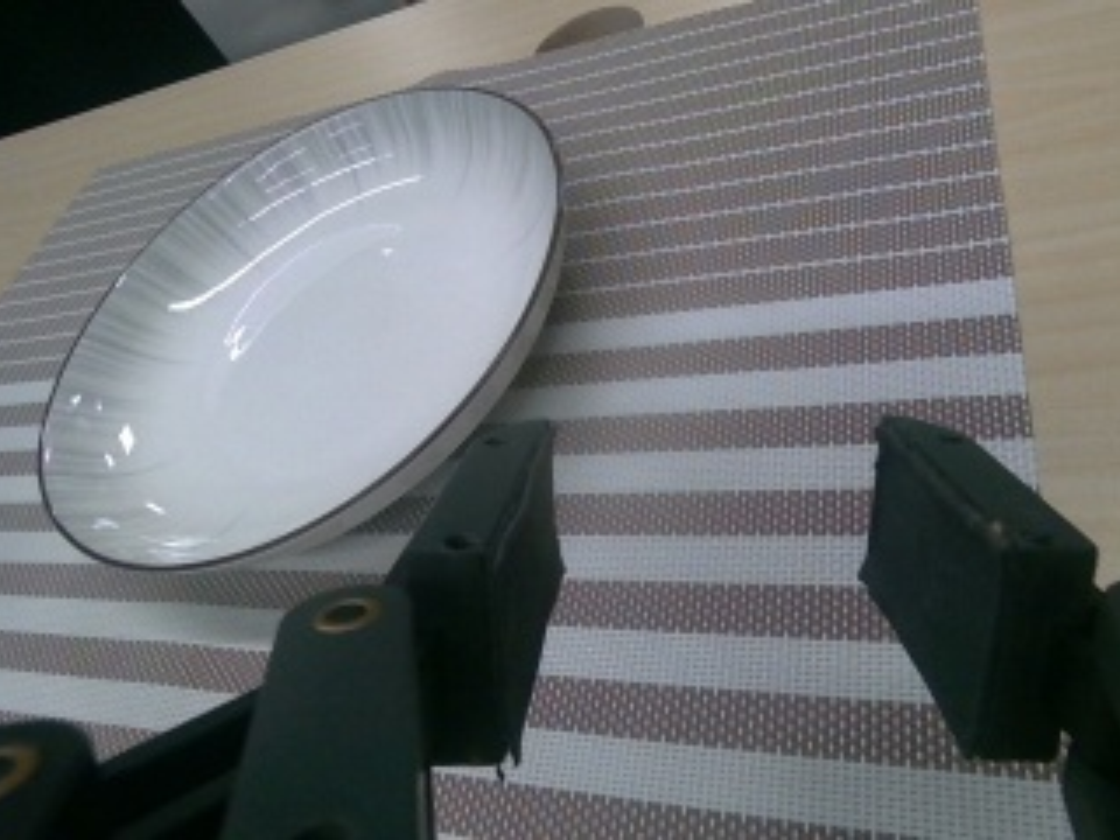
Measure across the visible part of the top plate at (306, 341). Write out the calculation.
Real size ~ 17.3 cm
Opposite edges: (71, 537), (546, 140)
Size in the image = sqrt((546 - 71)**2 + (537 - 140)**2) = 619 px
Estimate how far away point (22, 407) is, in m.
0.31
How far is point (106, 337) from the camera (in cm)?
26.0
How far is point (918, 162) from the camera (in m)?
0.22
